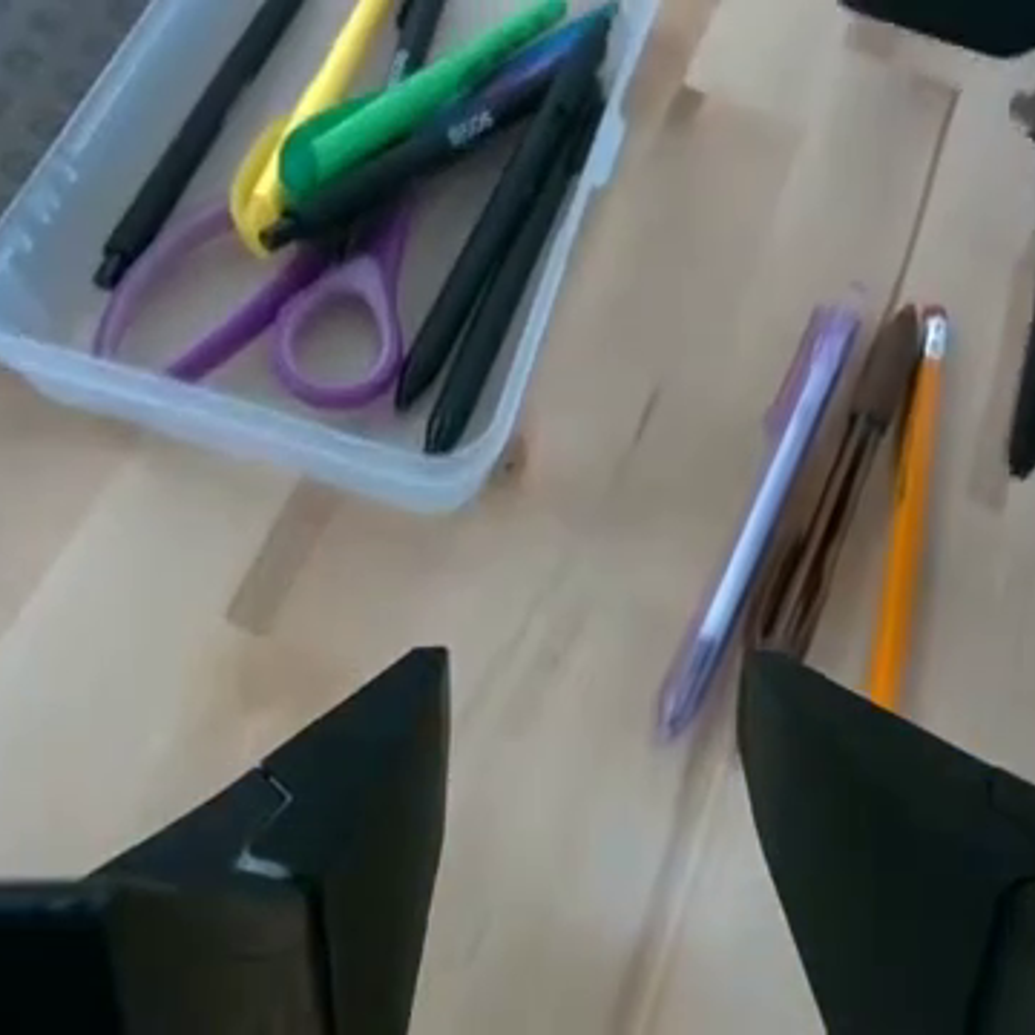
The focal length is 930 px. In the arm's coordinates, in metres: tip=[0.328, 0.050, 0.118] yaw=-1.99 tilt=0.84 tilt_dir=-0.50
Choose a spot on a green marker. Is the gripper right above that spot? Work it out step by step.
Green marker: at (366, 125)
Where the gripper would land: (505, 866)
Offset right in the picture ≈ -0.045 m
Offset up in the picture ≈ 0.200 m
Picture right, in the arm's axes = (cos(yaw), sin(yaw)) = (cos(-1.99), sin(-1.99)) = (-0.407, -0.913)
Picture up, in the arm's axes = (-sin(yaw), cos(yaw)) = (0.913, -0.407)
Move = offset right * picture right + offset up * picture up = -0.045 * (-0.407, -0.913) + 0.200 * (0.913, -0.407) = (0.201, -0.040) m
Target = tip + move = (0.328, 0.050) + (0.201, -0.040) = (0.529, 0.010) m
Distance to move = sqrt(0.201^2 + (-0.040)^2) = 0.205 m
Lined up (within 0.02 m)? 0.205 >= 0.02, so no
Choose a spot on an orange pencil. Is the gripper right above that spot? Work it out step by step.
Orange pencil: at (935, 326)
Where the gripper would land: (505, 866)
Offset right in the picture ≈ 0.135 m
Offset up in the picture ≈ 0.160 m
Picture right, in the arm's axes = (cos(yaw), sin(yaw)) = (cos(-1.99), sin(-1.99)) = (-0.407, -0.913)
Picture up, in the arm's axes = (-sin(yaw), cos(yaw)) = (0.913, -0.407)
Move = offset right * picture right + offset up * picture up = 0.135 * (-0.407, -0.913) + 0.160 * (0.913, -0.407) = (0.091, -0.188) m
Target = tip + move = (0.328, 0.050) + (0.091, -0.188) = (0.419, -0.138) m
Distance to move = sqrt(0.091^2 + (-0.188)^2) = 0.209 m
Lined up (within 0.02 m)? 0.209 >= 0.02, so no
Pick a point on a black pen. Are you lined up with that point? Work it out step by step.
Black pen: at (153, 202)
Where the gripper would land: (505, 866)
Offset right in the picture ≈ -0.108 m
Offset up in the picture ≈ 0.183 m
Picture right, in the arm's axes = (cos(yaw), sin(yaw)) = (cos(-1.99), sin(-1.99)) = (-0.407, -0.913)
Picture up, in the arm's axes = (-sin(yaw), cos(yaw)) = (0.913, -0.407)
Move = offset right * picture right + offset up * picture up = -0.108 * (-0.407, -0.913) + 0.183 * (0.913, -0.407) = (0.211, 0.024) m
Target = tip + move = (0.328, 0.050) + (0.211, 0.024) = (0.539, 0.074) m
Distance to move = sqrt(0.211^2 + 0.024^2) = 0.212 m
Lined up (within 0.02 m)? 0.212 >= 0.02, so no
